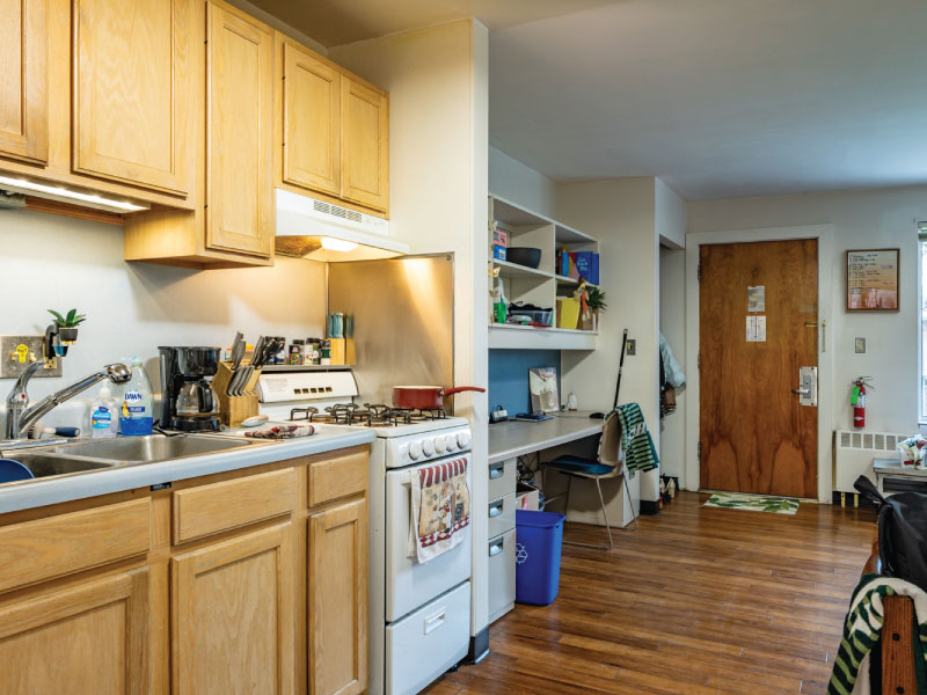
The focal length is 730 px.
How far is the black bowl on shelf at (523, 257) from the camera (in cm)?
444.5
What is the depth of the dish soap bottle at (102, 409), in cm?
218.2
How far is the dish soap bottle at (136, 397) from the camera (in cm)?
224.0
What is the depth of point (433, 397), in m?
2.848
